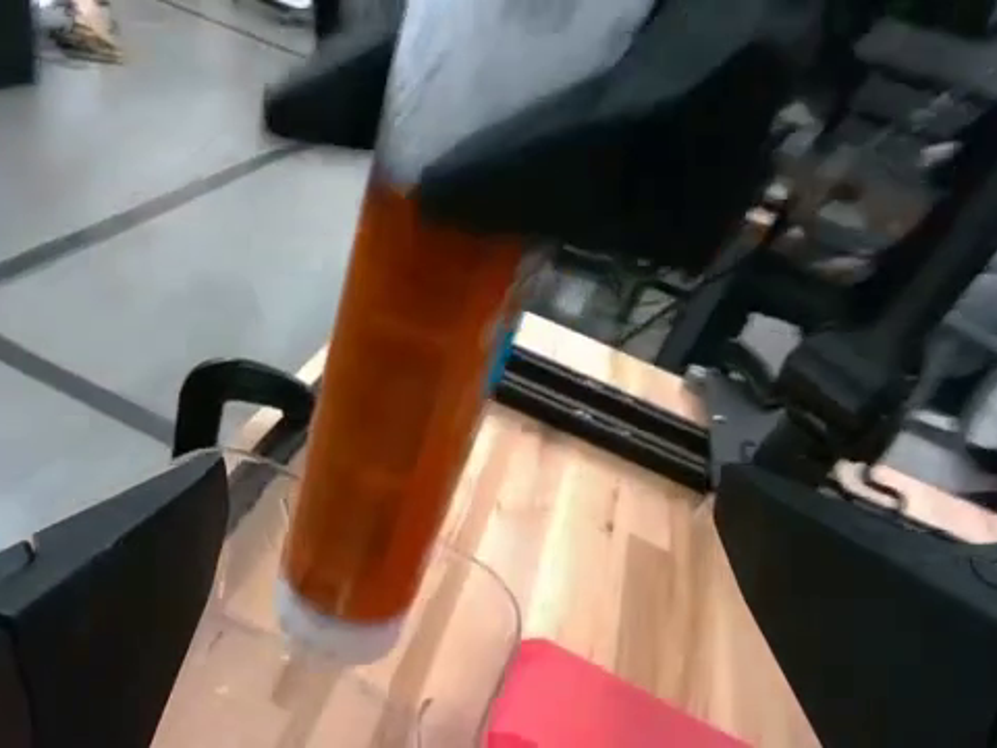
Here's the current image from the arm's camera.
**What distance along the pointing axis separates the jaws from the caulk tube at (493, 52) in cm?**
4.1 centimetres

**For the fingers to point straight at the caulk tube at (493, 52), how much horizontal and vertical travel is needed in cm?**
0.2 centimetres right, 7.0 centimetres up

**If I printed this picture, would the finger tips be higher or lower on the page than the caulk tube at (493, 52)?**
lower

